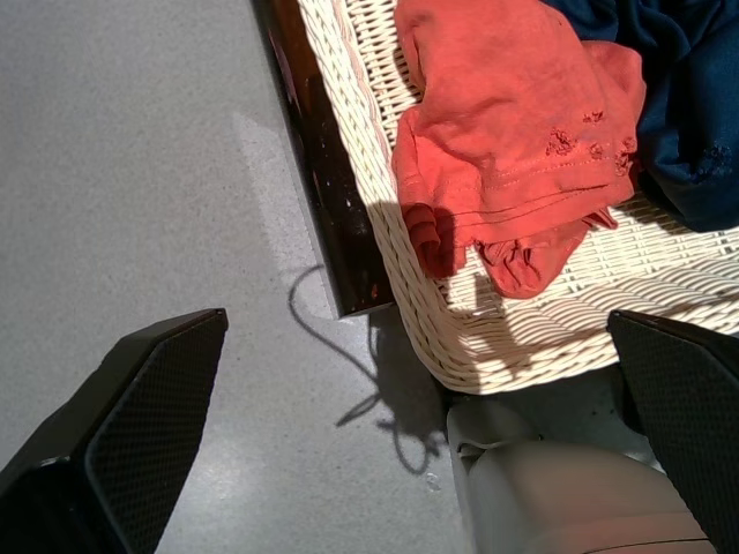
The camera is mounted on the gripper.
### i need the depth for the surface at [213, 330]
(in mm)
102 millimeters

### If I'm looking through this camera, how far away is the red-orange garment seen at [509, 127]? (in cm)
22.5 centimeters

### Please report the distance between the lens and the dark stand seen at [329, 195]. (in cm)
28.1 centimeters

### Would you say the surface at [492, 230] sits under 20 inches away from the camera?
Yes

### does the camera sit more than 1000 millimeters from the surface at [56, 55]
No

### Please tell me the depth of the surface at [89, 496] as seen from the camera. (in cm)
6.2 centimeters

